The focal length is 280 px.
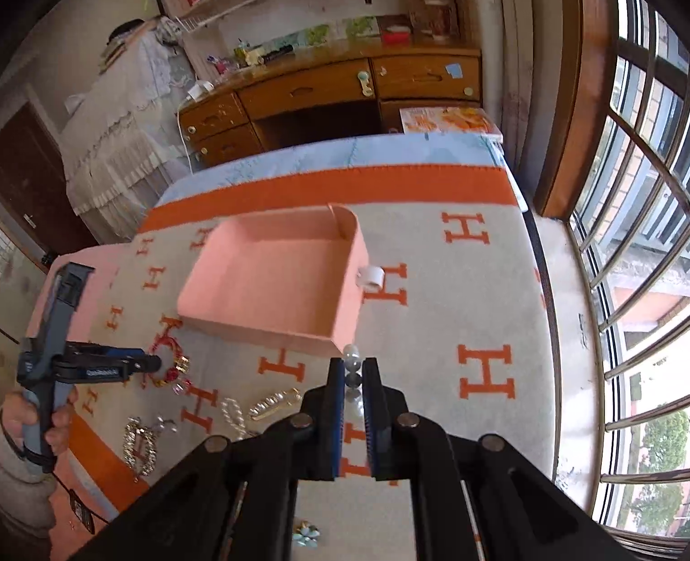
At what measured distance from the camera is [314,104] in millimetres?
826

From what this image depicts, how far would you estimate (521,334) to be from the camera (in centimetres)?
19.7

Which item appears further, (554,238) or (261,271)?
(554,238)

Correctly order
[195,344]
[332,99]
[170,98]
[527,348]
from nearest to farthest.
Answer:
[527,348] → [195,344] → [332,99] → [170,98]

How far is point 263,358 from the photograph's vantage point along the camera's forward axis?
244 mm

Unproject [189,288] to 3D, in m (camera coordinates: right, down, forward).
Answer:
(-0.165, 0.006, 0.261)

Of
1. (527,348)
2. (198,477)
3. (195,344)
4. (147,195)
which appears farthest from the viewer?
(147,195)

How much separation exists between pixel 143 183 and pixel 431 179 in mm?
1486

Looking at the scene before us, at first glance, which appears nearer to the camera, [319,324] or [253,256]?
[319,324]

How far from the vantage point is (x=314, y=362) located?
231 mm

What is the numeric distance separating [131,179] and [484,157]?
159.6 centimetres

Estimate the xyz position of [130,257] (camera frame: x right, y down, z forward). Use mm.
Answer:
(-417, -51, 421)

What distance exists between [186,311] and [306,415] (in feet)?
0.754

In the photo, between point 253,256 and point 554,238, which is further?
point 554,238

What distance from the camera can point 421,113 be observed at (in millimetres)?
628

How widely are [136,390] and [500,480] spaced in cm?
38.1

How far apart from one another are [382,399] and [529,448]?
162 millimetres

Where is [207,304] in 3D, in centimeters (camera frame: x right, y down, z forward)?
(-15.4, 2.6, 28.2)

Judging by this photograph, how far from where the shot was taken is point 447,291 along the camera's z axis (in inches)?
9.31

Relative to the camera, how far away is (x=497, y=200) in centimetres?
28.0

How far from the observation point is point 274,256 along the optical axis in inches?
12.15

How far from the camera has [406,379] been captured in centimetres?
20.4

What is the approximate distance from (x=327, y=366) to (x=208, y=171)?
49.9cm
